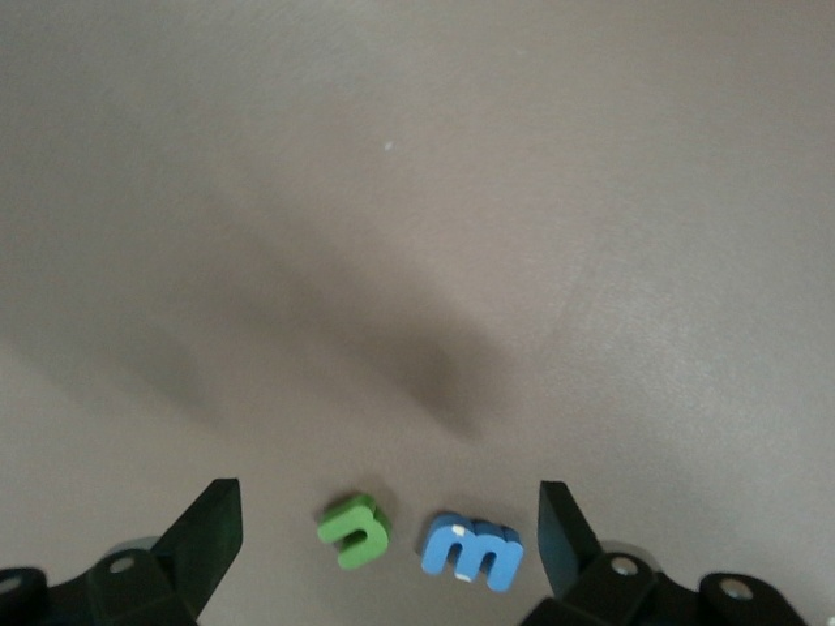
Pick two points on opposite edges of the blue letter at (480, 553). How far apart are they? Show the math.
Real span ≈ 3.7 cm
Edge pixels: (427, 540), (518, 563)
Apparent span = √((518 − 427)² + (563 − 540)²) = 94 px
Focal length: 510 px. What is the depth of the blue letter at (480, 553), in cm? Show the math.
Distance from the camera = focal length × real span / apparent span = 510 × 3.7 / 94 = 20.1 cm
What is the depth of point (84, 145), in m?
0.168
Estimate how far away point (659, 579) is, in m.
0.102
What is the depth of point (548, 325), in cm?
18.1
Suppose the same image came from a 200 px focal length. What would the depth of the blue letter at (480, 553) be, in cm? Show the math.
Distance from the camera = focal length × real span / apparent span = 200 × 3.7 / 94 = 7.9 cm
